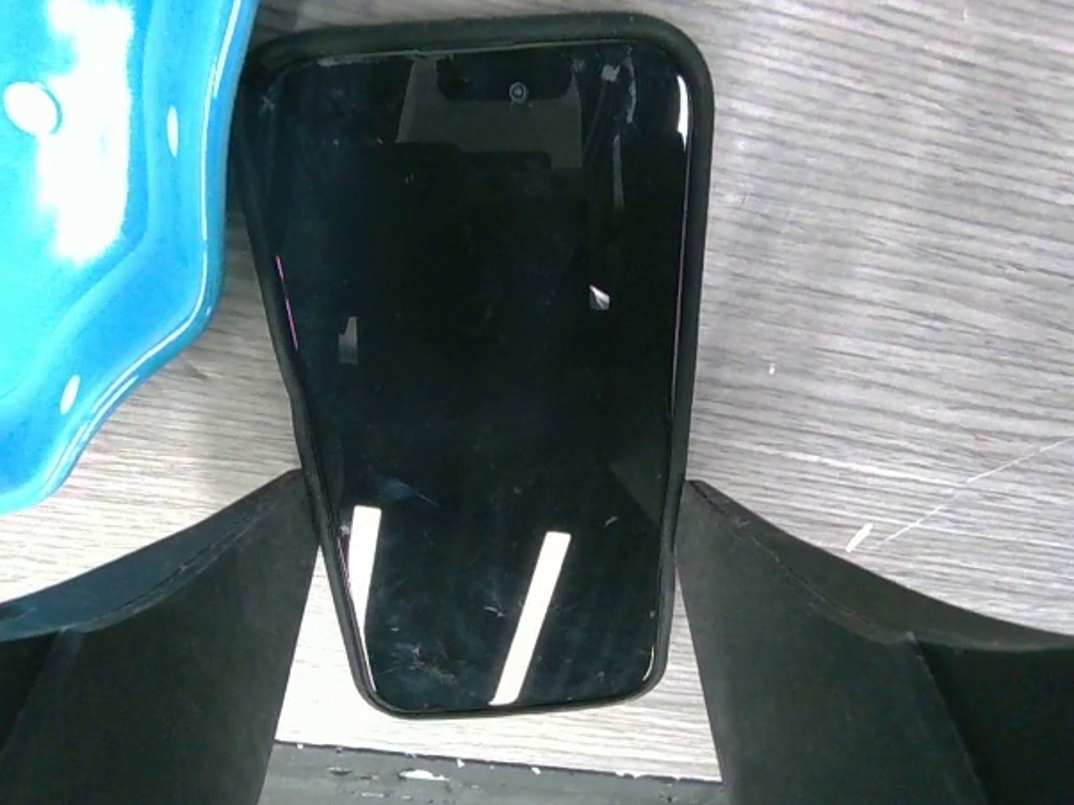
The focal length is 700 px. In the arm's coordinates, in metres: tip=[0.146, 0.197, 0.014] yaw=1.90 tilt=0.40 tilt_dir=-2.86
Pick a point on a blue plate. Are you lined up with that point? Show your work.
Blue plate: pixel (82, 114)
Spot straight below the gripper: (493, 496)
Offset right in the picture ≈ -0.063 m
Offset up in the picture ≈ 0.076 m
Picture right, in the arm's axes = (cos(yaw), sin(yaw)) = (cos(1.90), sin(1.90)) = (-0.323, 0.946)
Picture up, in the arm's axes = (-sin(yaw), cos(yaw)) = (-0.946, -0.323)
Move = offset right * picture right + offset up * picture up = -0.063 * (-0.323, 0.946) + 0.076 * (-0.946, -0.323) = (-0.052, -0.084) m
Target = tip + move = (0.146, 0.197) + (-0.052, -0.084) = (0.094, 0.113) m
Length of the move = sqrt((-0.052)^2 + (-0.084)^2) = 0.099 m
Lined up (within 0.02 m)? 0.099 >= 0.02, so no
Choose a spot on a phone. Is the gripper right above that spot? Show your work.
Phone: pixel (474, 195)
Spot straight below the gripper: (493, 496)
Offset right in the picture ≈ -0.004 m
Offset up in the picture ≈ 0.064 m
Picture right, in the arm's axes = (cos(yaw), sin(yaw)) = (cos(1.90), sin(1.90)) = (-0.323, 0.946)
Picture up, in the arm's axes = (-sin(yaw), cos(yaw)) = (-0.946, -0.323)
Move = offset right * picture right + offset up * picture up = -0.004 * (-0.323, 0.946) + 0.064 * (-0.946, -0.323) = (-0.059, -0.024) m
Target = tip + move = (0.146, 0.197) + (-0.059, -0.024) = (0.087, 0.173) m
Length of the move = sqrt((-0.059)^2 + (-0.024)^2) = 0.064 m
Lined up (within 0.02 m)? 0.064 >= 0.02, so no
